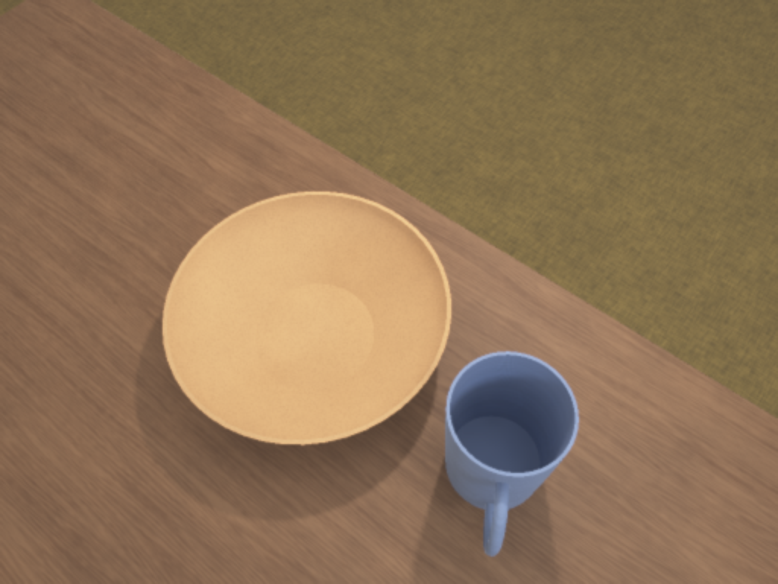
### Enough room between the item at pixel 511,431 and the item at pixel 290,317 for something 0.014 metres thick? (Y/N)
Y

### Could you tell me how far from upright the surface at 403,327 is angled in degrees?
56

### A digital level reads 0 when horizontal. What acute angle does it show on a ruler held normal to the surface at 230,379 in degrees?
55

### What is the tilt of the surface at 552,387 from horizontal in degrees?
88

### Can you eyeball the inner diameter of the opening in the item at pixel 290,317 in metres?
0.245

